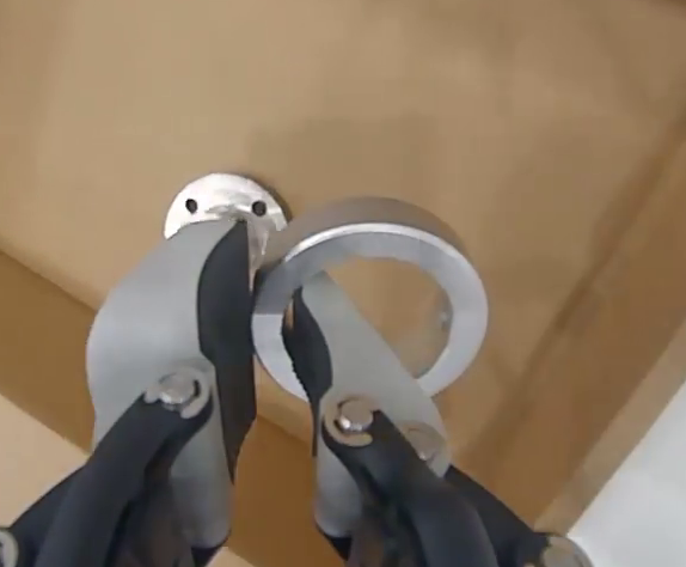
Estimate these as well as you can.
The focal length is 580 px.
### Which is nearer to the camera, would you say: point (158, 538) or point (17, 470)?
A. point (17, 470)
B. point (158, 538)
B. point (158, 538)

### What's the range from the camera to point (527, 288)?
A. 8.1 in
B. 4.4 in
A. 8.1 in

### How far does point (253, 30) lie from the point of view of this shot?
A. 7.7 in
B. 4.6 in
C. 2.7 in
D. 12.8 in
A. 7.7 in

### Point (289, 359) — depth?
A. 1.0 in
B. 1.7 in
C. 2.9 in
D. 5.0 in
D. 5.0 in

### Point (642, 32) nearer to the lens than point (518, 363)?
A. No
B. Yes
B. Yes

